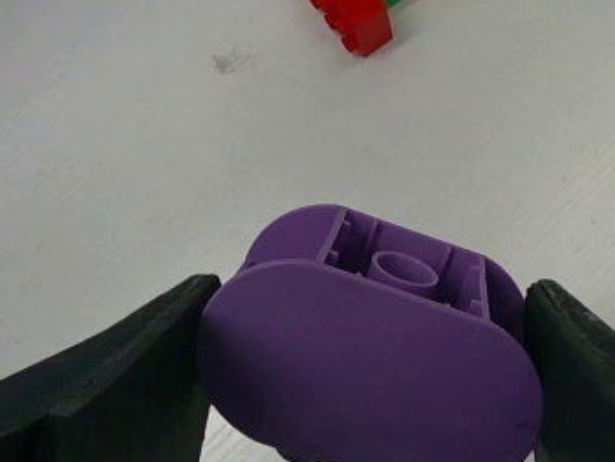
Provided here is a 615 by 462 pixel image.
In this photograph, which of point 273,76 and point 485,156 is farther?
point 273,76

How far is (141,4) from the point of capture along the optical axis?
398 millimetres

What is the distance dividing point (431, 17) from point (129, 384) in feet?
0.984

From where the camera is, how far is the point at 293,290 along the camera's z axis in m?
0.120

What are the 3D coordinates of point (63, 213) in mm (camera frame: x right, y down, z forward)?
(-122, -9, 375)

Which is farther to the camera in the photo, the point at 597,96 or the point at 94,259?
the point at 94,259

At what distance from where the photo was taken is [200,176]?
364 mm

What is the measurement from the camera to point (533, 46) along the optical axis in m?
0.342

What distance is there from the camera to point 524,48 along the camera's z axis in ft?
1.127

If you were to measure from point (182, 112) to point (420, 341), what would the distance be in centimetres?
28.2

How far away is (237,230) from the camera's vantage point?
353 mm

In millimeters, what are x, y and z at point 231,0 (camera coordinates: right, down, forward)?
(-40, -123, 386)

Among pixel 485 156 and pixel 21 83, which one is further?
pixel 21 83

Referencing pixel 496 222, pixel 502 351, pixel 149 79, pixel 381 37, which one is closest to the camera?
pixel 502 351

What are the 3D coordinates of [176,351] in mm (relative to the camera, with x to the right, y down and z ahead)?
(-21, 20, 123)

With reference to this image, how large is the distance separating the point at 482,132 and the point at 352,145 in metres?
0.063

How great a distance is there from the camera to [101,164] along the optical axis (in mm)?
378

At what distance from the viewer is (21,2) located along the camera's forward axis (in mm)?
415

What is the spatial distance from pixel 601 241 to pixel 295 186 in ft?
0.480

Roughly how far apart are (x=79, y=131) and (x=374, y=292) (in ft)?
0.997

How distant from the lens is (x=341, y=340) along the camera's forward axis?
0.120m

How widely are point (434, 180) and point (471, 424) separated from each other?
0.227 metres

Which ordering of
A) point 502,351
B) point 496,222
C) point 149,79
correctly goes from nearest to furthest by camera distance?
point 502,351 → point 496,222 → point 149,79
